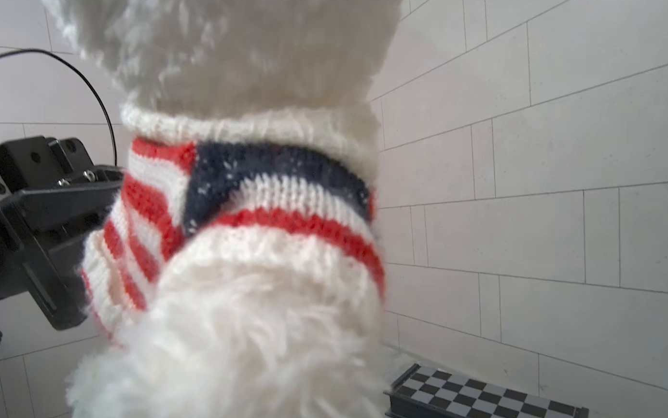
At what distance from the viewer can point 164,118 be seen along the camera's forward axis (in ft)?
0.251

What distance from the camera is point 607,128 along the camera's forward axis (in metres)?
0.538

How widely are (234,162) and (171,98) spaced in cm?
2.3

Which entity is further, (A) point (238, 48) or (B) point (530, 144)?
(B) point (530, 144)

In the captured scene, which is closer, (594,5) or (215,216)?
(215,216)

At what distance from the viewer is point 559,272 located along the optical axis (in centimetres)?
58.5

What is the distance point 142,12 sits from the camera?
6.6 cm

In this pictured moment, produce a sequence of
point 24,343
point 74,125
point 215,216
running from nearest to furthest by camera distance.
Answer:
point 215,216 < point 24,343 < point 74,125

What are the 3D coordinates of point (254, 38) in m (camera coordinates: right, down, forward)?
(-0.018, -0.033, 0.071)

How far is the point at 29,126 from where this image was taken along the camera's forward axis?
20.23 inches

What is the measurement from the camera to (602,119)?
541 mm

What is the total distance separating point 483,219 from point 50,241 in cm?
67.1

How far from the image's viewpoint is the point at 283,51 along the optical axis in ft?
0.242

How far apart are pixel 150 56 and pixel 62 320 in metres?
0.173

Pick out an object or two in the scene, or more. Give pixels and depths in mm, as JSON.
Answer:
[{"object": "chessboard", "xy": [491, 417], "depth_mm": 491}]

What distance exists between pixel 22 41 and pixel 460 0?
79.1 centimetres

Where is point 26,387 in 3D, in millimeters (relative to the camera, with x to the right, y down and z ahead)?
(-549, 296, 464)

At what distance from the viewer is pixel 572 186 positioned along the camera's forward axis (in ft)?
1.864
